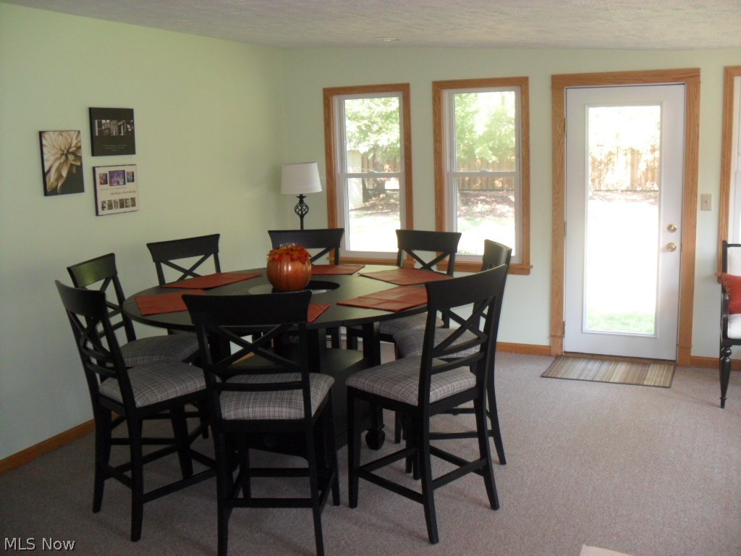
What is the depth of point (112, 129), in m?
4.638
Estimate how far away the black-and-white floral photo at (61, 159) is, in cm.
429.5
